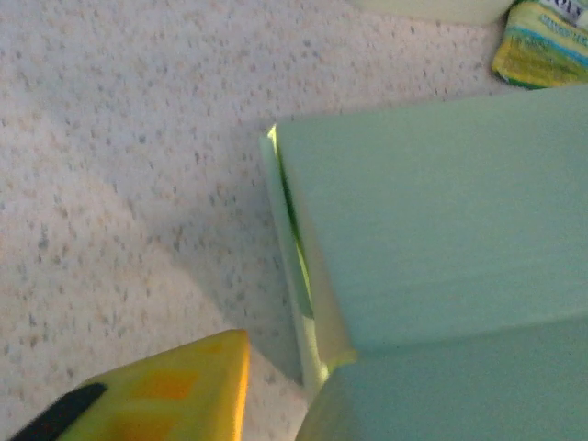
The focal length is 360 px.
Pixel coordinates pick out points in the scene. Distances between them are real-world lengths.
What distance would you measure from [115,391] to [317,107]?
0.167 metres

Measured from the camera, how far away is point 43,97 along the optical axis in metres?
0.173

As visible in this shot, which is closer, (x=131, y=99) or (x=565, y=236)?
(x=565, y=236)

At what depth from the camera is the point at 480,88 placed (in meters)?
0.217

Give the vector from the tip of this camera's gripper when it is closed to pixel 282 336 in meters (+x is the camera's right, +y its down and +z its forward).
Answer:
(-0.006, 0.014, 0.056)

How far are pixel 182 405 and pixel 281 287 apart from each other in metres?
0.099

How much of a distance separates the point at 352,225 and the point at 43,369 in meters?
0.127

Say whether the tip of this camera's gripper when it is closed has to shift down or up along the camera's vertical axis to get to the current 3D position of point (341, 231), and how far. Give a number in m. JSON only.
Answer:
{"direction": "up", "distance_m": 0.030}

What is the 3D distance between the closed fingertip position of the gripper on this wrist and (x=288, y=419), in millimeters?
63

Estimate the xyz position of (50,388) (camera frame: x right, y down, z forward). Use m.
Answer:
(-0.090, 0.062, 0.131)

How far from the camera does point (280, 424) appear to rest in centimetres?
13.7

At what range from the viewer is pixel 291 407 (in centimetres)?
14.0

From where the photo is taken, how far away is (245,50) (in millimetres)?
201

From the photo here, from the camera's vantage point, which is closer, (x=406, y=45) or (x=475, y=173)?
(x=475, y=173)

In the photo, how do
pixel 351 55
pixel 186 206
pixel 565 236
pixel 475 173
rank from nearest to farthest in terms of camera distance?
pixel 565 236
pixel 475 173
pixel 186 206
pixel 351 55

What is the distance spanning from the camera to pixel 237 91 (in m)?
0.191

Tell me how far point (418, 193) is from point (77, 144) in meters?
0.154

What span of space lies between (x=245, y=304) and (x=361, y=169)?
7.4 centimetres

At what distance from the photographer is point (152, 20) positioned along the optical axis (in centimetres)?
20.0

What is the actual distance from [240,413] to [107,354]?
78 mm

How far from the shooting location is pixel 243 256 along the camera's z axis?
0.159 m

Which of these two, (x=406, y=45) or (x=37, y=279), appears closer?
(x=37, y=279)

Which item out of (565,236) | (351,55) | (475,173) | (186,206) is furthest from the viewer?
(351,55)

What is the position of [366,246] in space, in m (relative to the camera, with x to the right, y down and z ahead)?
(0.024, 0.009, 0.118)

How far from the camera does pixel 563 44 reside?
21.2cm

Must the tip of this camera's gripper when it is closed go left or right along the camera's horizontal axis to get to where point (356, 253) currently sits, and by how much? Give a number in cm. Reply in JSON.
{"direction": "right", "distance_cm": 1.9}

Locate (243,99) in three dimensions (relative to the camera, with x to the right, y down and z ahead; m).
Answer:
(-0.026, -0.064, 0.189)
